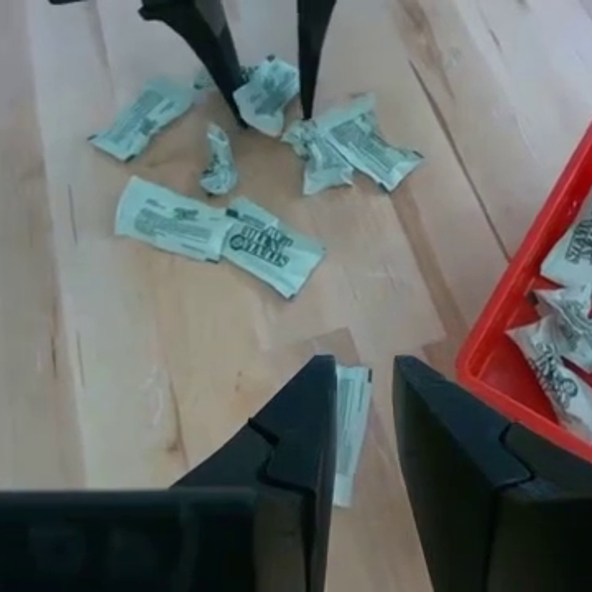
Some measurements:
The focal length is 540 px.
Looking at this photo, what's the depth of the pale green-and-white packet @ 160,216, in cm? Number only.
28.2
What's the physical length of the pale green-and-white packet @ 160,216, in cm? Number only.
6.1
